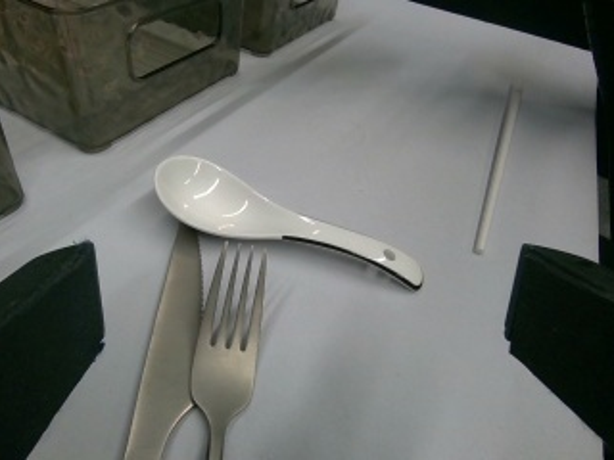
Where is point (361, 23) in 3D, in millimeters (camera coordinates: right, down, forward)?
(57, -218, 445)

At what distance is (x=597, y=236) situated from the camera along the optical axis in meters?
0.262

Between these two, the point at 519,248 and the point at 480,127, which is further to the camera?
the point at 480,127

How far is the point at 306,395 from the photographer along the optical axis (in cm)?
15.5

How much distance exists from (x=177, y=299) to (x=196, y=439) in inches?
2.20

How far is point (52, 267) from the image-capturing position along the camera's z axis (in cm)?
6.6

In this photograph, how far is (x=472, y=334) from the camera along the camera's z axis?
19.2 cm

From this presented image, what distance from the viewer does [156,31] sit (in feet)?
1.099

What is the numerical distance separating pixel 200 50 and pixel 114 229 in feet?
0.469

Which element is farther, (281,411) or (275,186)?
(275,186)

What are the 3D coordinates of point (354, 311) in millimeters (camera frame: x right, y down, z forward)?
(20, 36, 187)

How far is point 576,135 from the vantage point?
0.351 meters

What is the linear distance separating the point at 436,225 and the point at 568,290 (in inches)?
6.53

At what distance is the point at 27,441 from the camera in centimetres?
5.8

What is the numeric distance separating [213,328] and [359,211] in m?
0.108

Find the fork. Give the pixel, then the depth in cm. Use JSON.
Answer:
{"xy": [229, 342], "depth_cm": 16.3}

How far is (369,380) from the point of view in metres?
0.165

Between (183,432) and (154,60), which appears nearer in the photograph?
(183,432)
